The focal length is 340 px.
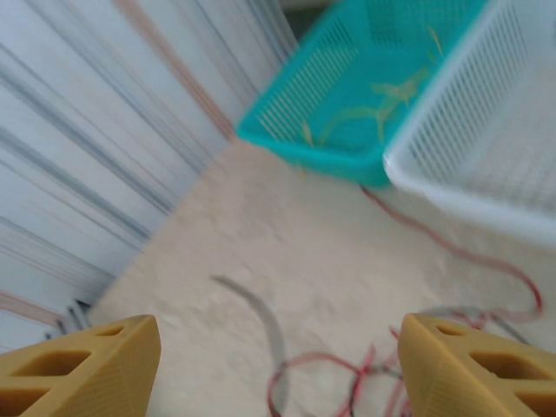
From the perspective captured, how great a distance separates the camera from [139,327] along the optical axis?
83 millimetres

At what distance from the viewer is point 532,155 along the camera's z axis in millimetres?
383

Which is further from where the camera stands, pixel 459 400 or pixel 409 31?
pixel 409 31

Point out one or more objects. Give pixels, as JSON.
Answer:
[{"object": "blurred black strand", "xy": [271, 323]}]

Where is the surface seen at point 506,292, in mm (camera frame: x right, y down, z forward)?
(223, 83, 327)

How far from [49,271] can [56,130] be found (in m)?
0.26

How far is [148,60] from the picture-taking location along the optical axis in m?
0.64

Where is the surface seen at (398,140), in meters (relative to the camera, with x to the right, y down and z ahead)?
(0.129, -0.069, 0.359)

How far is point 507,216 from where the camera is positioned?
0.866 ft

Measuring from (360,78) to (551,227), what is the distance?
455 mm

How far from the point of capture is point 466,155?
41.5cm

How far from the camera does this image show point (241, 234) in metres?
0.55

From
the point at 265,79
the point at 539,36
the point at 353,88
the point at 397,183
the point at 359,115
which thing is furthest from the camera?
the point at 265,79

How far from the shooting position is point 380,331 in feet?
1.19

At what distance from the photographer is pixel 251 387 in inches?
15.67

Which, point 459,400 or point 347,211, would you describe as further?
point 347,211

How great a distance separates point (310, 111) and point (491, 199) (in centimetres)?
33.1

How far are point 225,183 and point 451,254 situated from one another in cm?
41.0
